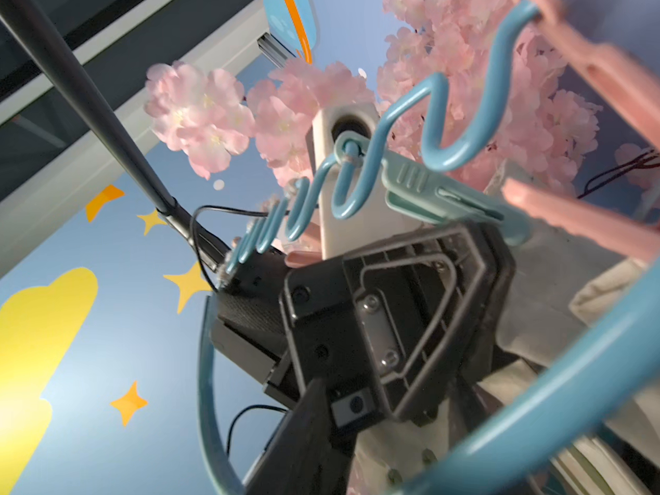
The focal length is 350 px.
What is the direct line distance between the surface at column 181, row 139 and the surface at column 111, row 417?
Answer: Around 65.3 centimeters.
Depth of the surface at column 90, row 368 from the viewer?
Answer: About 74.4 centimeters.
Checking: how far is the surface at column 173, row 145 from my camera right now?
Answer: Approximately 25.6 centimeters.
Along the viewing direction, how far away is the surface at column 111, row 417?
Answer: About 72.6 centimeters from the camera.
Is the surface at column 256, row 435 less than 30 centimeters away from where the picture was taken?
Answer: Nope
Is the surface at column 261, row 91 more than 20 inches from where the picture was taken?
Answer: Nope
